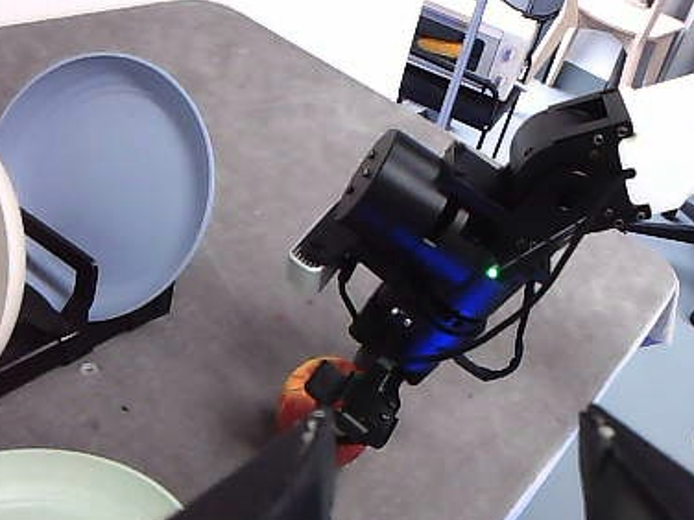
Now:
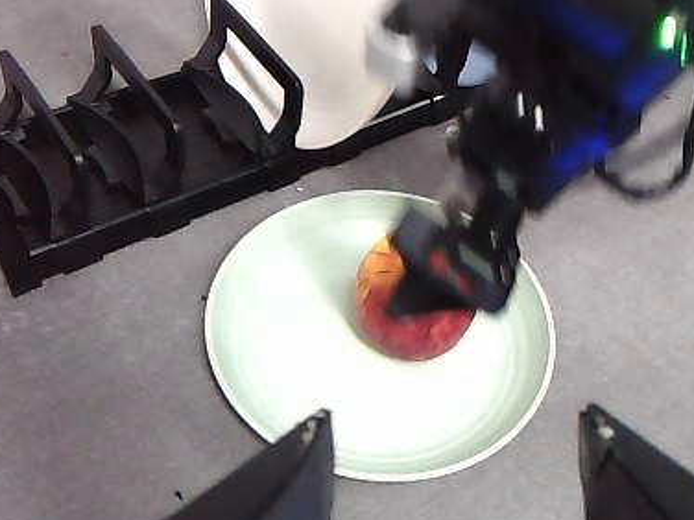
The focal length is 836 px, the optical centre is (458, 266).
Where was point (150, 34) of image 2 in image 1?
out of view
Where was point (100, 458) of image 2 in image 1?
out of view
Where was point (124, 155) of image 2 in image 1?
out of view
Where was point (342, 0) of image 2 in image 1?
out of view
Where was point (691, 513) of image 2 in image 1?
on the gripper
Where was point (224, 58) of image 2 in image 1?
out of view
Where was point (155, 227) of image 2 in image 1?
out of view
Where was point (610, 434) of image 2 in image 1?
on the gripper
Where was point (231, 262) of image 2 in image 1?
out of view
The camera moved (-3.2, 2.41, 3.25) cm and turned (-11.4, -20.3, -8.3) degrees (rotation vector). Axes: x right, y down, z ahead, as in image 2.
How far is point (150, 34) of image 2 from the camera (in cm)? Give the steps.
Match in image 1: out of view, so can't triangulate
Estimated depth ≈ 63.8 cm
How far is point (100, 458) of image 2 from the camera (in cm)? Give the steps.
Match in image 1: out of view, so can't triangulate
Estimated depth ≈ 43.4 cm
